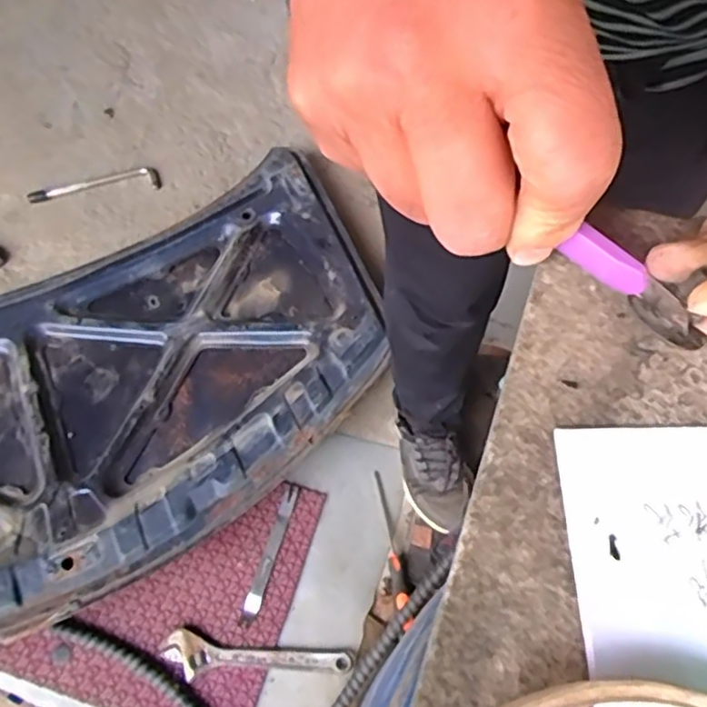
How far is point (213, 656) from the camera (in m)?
0.993
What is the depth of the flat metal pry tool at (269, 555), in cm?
109.1
